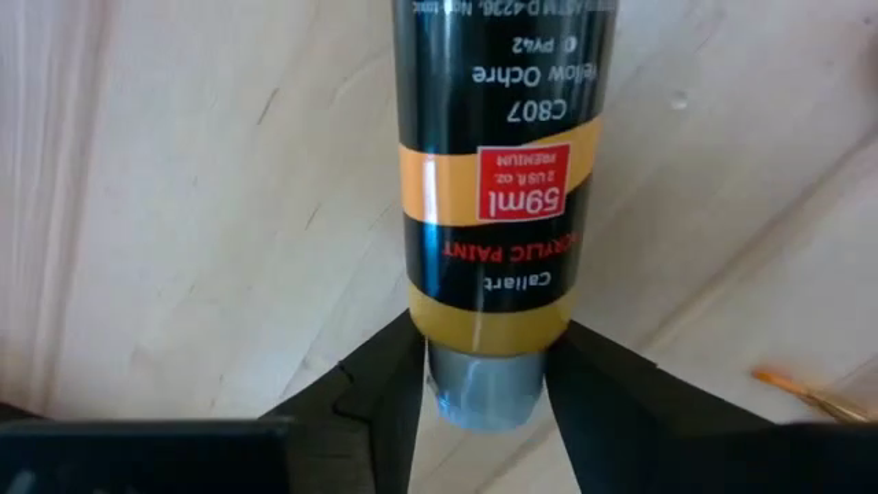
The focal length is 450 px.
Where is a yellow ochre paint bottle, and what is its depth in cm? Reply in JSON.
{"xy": [501, 59], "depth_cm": 5.6}
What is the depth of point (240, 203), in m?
0.10
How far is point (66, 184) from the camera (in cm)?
9.9
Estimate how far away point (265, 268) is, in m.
0.11
